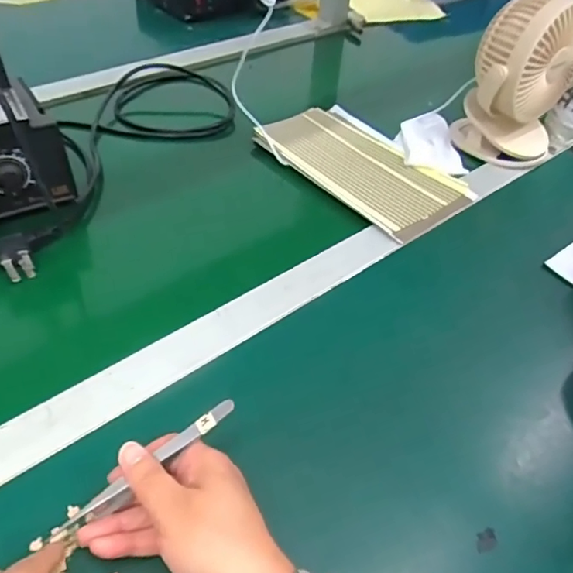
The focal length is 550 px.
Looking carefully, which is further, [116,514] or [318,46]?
[318,46]

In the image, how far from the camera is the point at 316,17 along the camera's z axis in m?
0.978

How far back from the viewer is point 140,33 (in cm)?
104.8

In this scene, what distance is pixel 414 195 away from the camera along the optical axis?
2.050ft

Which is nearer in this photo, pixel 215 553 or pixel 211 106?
pixel 215 553

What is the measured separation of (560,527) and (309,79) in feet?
2.880

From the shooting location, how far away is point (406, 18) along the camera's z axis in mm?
1148

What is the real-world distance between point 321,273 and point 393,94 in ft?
2.944

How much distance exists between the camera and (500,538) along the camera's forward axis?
45.4cm

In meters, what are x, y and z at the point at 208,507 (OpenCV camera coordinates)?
(-0.040, 0.114, 0.282)

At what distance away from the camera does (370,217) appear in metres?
0.574

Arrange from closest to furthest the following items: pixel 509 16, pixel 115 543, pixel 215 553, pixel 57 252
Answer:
pixel 215 553 < pixel 115 543 < pixel 57 252 < pixel 509 16

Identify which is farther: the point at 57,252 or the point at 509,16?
the point at 509,16

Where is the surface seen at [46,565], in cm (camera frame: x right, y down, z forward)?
(-13.2, 15.4, 30.2)

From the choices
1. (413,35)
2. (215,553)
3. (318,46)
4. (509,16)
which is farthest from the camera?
(413,35)

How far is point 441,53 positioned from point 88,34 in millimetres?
707

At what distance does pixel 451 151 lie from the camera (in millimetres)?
685

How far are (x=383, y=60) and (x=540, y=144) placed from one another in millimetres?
659

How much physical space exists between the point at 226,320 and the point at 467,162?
1.330 ft

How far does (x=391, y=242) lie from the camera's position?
553mm

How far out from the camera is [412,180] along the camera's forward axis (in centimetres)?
64.7

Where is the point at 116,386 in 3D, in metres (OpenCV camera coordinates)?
(-0.127, 0.075, 0.410)

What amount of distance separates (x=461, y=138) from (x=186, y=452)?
0.579 m
